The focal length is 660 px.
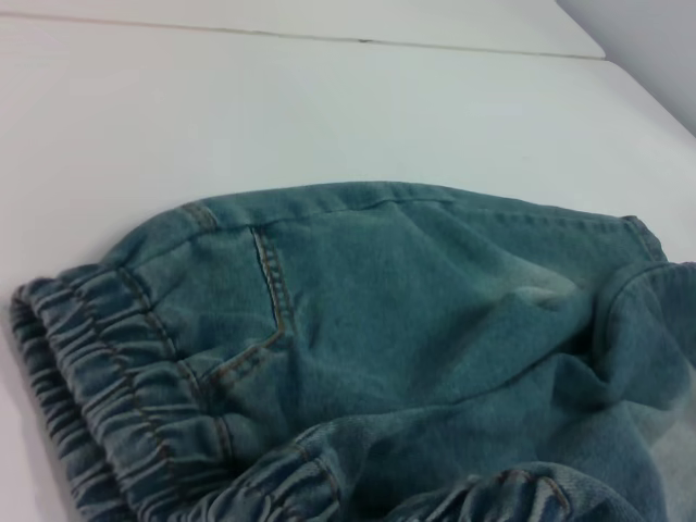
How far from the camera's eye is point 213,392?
0.858 feet

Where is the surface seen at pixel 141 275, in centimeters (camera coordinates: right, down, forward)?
(-8.6, 0.5, 28.8)

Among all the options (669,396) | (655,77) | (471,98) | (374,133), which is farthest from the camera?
(655,77)

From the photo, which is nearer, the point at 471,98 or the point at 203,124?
the point at 203,124

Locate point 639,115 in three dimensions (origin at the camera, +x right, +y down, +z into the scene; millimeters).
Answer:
(342, -170, 765)

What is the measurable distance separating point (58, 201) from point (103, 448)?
4.78 inches

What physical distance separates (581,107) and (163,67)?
0.46 m

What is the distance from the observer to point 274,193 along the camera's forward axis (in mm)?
366

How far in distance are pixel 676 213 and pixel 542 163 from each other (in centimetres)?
16.4

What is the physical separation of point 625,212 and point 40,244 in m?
0.48

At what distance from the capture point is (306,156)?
41.0 cm

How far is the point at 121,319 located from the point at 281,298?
3.11 inches

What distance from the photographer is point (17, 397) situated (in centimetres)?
23.9

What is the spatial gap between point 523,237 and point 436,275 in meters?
0.11

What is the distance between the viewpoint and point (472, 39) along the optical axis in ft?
2.21

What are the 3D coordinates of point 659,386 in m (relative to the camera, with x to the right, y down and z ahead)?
(0.180, 0.069, 0.378)

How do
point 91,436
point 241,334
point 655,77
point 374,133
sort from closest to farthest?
point 91,436, point 241,334, point 374,133, point 655,77

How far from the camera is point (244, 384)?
0.879 ft

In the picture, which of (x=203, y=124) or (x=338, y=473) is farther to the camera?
(x=203, y=124)

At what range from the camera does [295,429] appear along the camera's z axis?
26.4cm

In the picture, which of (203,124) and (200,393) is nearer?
(200,393)

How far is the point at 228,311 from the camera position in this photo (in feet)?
0.98

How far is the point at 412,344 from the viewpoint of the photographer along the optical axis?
0.34m
